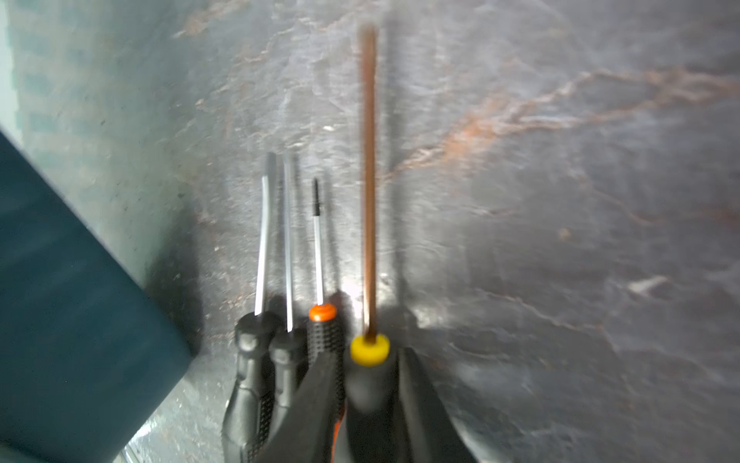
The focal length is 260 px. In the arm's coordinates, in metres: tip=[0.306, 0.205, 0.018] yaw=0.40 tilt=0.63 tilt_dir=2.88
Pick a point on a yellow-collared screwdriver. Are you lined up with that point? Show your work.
Yellow-collared screwdriver: pixel (369, 349)
Spot straight below the gripper: (366, 372)
Gap right in the image ~ 0.006 m
Gap up in the image ~ 0.014 m
Image right, in the arm's axes = (cos(yaw), sin(yaw)) = (cos(0.40), sin(0.40)) = (0.921, 0.389)
Image up, in the arm's axes = (-sin(yaw), cos(yaw)) = (-0.389, 0.921)
Move = gap right * image right + gap up * image up = 0.006 * (0.921, 0.389) + 0.014 * (-0.389, 0.921) = (0.000, 0.015) m
Target = tip + move = (0.306, 0.205) + (0.000, 0.015) = (0.306, 0.220) m
Length of the move = sqrt(0.000**2 + 0.015**2) = 0.015 m
Lined up (within 0.02 m)? 0.015 < 0.02, so yes
